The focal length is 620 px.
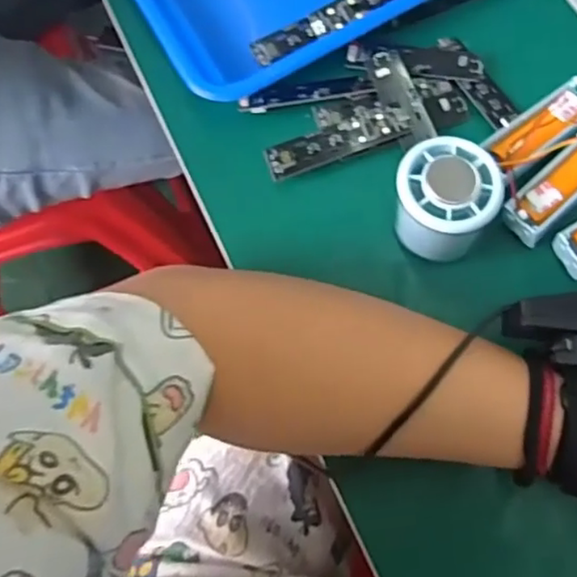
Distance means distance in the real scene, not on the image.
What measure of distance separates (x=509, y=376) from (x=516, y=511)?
0.094 metres

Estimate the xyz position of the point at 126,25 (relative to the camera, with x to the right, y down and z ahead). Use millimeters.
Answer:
(-108, -184, 442)

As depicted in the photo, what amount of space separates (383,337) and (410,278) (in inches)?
3.17

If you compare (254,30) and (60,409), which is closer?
(60,409)

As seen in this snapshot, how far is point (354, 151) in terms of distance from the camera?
1.265 ft

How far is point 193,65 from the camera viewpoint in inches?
16.26

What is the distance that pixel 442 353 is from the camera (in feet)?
0.979

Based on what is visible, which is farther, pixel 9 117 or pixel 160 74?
pixel 9 117

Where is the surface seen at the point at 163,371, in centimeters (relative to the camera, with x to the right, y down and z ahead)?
(-4.7, 3.1, 28.8)

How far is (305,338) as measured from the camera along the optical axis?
1.000 ft

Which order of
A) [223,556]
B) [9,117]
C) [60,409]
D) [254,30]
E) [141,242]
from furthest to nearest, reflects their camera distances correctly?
[141,242], [9,117], [223,556], [254,30], [60,409]

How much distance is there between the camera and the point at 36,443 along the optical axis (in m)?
0.235

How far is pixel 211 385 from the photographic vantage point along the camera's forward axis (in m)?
0.302

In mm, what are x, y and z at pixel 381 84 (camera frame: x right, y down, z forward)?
(61, -136, 393)

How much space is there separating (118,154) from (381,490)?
0.440 metres

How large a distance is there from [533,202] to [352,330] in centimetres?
13.4

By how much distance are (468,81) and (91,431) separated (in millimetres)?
295

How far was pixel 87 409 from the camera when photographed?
25.6 cm

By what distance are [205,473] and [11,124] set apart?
0.374m

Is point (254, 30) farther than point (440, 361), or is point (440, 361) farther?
point (254, 30)

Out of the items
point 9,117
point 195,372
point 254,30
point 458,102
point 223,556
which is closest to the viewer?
point 195,372

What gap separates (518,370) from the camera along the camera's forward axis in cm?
28.9

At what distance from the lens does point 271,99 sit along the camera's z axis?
40.7 centimetres
